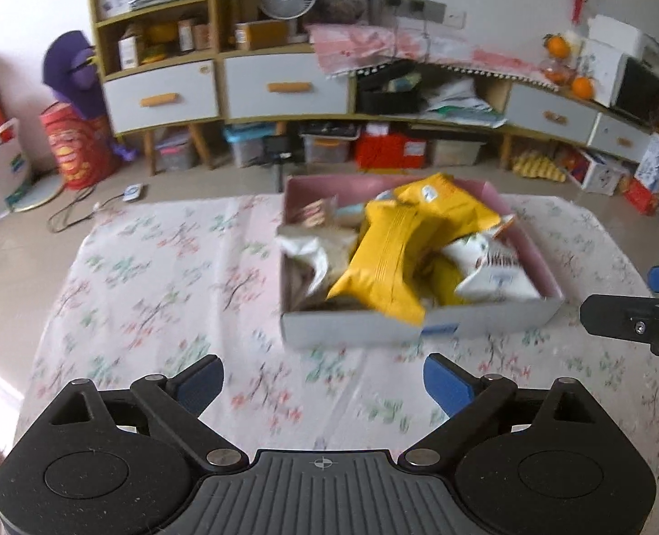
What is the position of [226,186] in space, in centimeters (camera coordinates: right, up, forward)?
(-31.9, 25.4, 100.3)

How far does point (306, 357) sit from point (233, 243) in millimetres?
158

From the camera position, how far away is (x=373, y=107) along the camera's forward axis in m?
0.940

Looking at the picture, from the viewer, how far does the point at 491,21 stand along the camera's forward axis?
934mm

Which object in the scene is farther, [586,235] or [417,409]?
[586,235]

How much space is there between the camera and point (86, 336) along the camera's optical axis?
260 millimetres

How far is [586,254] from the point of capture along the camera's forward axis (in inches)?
14.65

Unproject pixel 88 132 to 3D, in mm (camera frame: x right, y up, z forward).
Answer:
(-850, 488, 907)

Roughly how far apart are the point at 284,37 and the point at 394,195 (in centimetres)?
75.9

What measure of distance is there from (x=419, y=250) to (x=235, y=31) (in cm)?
92.6

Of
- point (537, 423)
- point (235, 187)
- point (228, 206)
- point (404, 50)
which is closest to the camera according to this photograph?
point (537, 423)

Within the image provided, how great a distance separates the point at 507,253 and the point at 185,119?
97.3 cm

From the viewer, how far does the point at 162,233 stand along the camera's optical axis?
364mm

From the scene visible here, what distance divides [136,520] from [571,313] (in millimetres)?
394

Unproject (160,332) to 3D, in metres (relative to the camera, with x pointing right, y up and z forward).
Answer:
(-0.151, -0.057, 0.273)

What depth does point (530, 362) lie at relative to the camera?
0.256 m

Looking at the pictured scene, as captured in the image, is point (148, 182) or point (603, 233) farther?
point (148, 182)

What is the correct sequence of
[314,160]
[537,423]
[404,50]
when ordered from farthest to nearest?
[314,160], [404,50], [537,423]

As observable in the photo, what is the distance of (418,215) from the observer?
268 mm

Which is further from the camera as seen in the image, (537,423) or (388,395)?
(388,395)

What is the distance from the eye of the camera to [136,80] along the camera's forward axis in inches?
30.24

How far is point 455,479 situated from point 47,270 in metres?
1.083

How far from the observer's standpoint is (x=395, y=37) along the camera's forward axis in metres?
0.830
